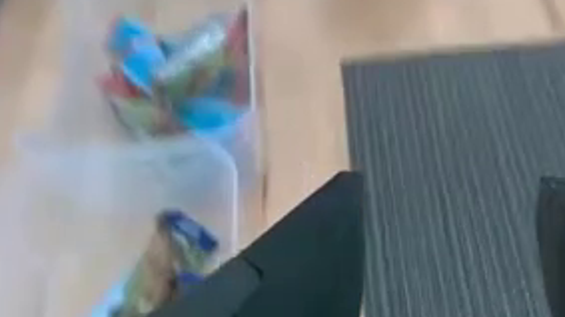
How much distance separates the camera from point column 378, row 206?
17.1 inches
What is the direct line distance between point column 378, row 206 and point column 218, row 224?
4.1 inches
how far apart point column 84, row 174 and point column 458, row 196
10.3 inches
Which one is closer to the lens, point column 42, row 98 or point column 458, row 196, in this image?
point column 458, row 196
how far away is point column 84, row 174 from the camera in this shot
19.2 inches
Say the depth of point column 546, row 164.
17.0 inches
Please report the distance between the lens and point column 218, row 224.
17.4 inches
